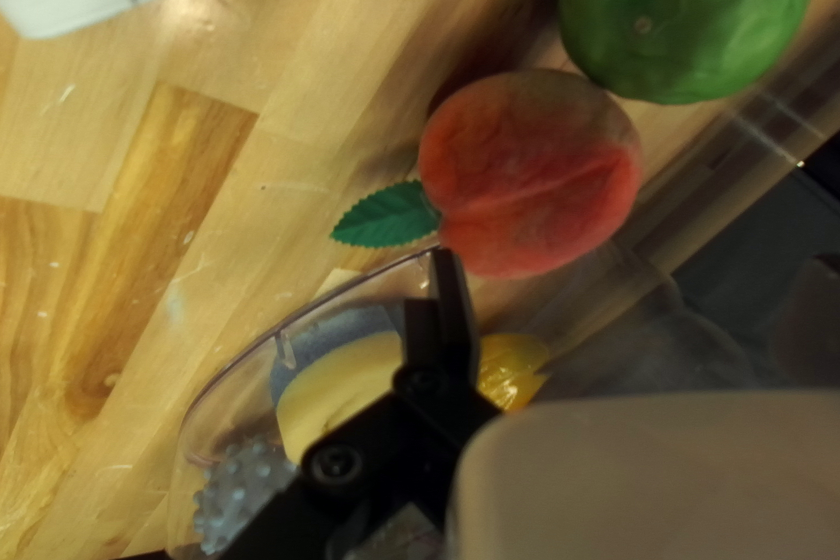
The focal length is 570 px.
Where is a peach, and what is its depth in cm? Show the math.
Pixel: (530, 159)
Edge pixels: (431, 201), (637, 135)
Size in the image = √((637 - 431)² + (201 - 135)²) = 216 px
Physical size ≈ 6.8 cm
Distance from the camera = focal length × physical size / size in the image = 570 × 6.8 / 216 = 17.9 cm
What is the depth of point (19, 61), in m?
0.150
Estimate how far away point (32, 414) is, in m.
0.262
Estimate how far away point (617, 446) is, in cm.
7.1
